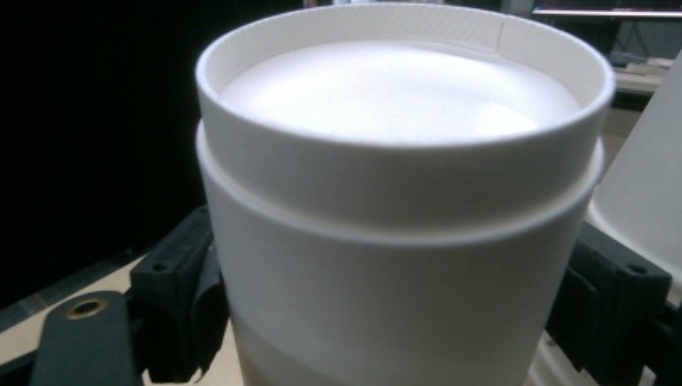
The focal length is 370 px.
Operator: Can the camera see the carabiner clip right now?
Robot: no
Operator: How far into the scene is the cup at (x=398, y=220), counting from the camera?
Robot: 44mm
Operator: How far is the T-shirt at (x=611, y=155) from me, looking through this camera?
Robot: no T-shirt in this image
